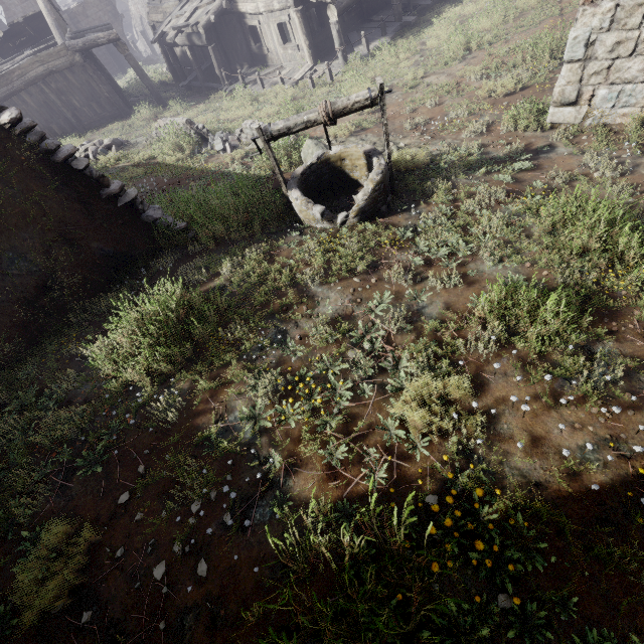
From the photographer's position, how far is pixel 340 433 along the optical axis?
11.1 ft

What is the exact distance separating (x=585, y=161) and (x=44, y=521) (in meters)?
9.51

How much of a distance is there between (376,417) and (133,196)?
228 inches

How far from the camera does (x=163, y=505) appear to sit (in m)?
3.18

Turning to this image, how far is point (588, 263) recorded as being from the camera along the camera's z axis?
13.9 feet

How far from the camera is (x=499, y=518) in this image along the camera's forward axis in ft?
8.38

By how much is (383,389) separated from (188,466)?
2.27 meters

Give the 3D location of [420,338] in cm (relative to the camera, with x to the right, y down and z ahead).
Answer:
(122, 21, 401)

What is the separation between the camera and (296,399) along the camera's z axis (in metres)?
3.77

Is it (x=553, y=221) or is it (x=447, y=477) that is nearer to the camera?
(x=447, y=477)

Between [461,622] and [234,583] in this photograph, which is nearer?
[461,622]

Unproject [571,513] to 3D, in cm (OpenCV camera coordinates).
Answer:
(189, 145, 244)

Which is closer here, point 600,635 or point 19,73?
point 600,635

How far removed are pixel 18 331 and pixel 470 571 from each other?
6573mm

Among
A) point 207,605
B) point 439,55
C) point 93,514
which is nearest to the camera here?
point 207,605

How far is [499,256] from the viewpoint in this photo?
4.54 meters

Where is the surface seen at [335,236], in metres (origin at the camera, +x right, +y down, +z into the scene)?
(0.25, -1.57, 5.94)

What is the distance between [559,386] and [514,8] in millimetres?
16309

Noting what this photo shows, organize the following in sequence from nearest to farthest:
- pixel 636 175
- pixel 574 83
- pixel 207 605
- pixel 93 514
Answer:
pixel 207 605 < pixel 93 514 < pixel 636 175 < pixel 574 83

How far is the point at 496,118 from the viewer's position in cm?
812

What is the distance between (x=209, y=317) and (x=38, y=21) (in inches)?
1116

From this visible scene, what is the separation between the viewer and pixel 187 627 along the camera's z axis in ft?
8.24

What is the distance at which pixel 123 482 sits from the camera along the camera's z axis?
3.41 m
